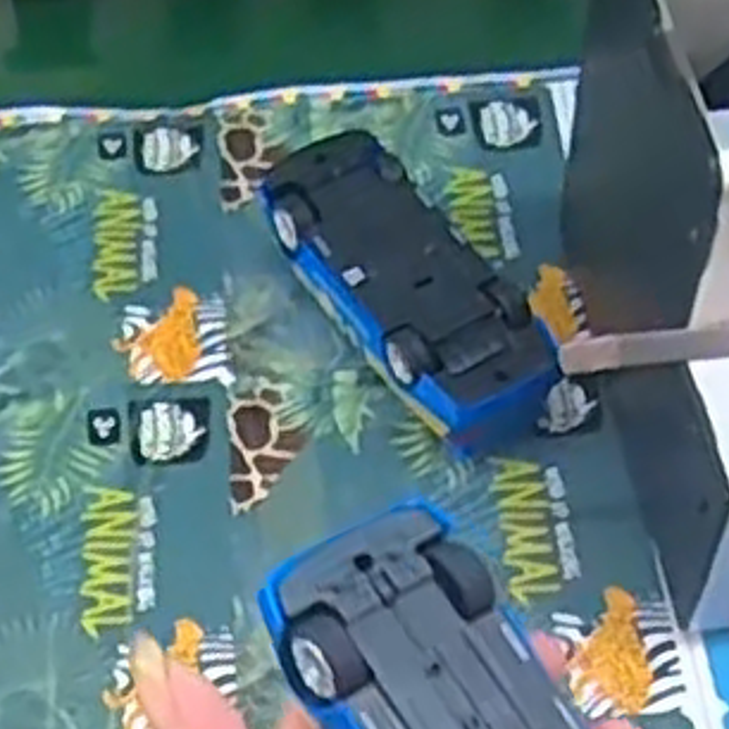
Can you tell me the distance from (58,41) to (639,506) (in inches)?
15.58

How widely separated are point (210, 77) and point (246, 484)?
28.6 cm

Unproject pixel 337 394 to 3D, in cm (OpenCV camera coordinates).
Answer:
(-1.0, 1.1, 50.5)

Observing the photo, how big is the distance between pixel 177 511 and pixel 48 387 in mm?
75

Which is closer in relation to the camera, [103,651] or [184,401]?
[103,651]

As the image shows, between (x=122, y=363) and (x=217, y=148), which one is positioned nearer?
(x=122, y=363)

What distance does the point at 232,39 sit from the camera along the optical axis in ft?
2.29

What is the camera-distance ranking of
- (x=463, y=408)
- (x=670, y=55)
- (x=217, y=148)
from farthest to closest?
(x=217, y=148) > (x=463, y=408) > (x=670, y=55)

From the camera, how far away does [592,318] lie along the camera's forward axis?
520 millimetres

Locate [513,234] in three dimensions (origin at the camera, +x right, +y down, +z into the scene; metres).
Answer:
(0.059, -0.050, 0.555)

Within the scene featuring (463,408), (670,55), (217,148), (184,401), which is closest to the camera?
(670,55)

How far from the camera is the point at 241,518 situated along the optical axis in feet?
1.54

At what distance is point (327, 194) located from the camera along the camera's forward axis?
50.5cm

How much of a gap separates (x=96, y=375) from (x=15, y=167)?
4.74 inches

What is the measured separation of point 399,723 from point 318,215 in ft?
0.79

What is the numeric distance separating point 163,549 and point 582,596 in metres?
0.14

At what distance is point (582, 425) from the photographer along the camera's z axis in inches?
19.45

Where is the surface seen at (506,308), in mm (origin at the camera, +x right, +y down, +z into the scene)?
(48, -18, 476)

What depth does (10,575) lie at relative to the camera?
1.495 ft

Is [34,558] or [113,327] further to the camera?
[113,327]

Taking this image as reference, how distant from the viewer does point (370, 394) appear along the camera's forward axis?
504mm

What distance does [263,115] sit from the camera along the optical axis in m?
0.60

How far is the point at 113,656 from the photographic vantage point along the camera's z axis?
43.3 centimetres
